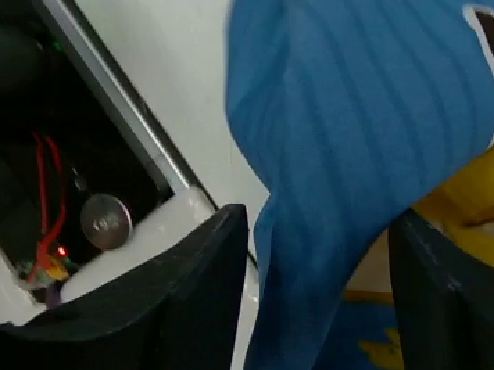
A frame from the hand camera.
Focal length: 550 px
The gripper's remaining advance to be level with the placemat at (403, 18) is 5cm.
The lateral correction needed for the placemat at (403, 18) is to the right.
